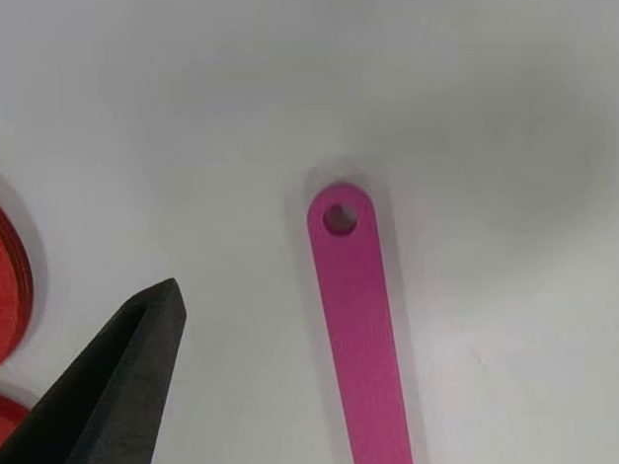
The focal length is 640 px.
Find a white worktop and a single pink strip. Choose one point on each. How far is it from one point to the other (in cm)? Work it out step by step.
White worktop: at (602, 421), depth ~ 20.2 cm
Single pink strip: at (365, 372), depth ~ 18.7 cm
Gap in the image plane ~ 7.6 cm
Depth gap = 20.2 - 18.7 = 1.5 cm
Total distance = sqrt(gap in the image plane**2 + depth gap**2) = sqrt(7.6**2 + 1.5**2) = 7.7 cm
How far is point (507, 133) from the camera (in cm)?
16.7
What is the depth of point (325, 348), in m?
0.19
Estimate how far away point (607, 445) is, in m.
0.20
